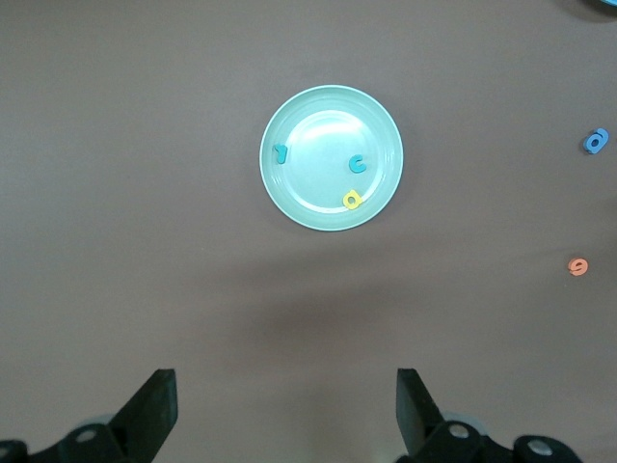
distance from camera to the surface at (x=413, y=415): 4.9 in.
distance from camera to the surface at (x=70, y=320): 22.8 in.
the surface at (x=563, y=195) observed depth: 21.6 in.
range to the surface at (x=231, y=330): 22.9 in.
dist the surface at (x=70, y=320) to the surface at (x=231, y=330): 9.9 in.
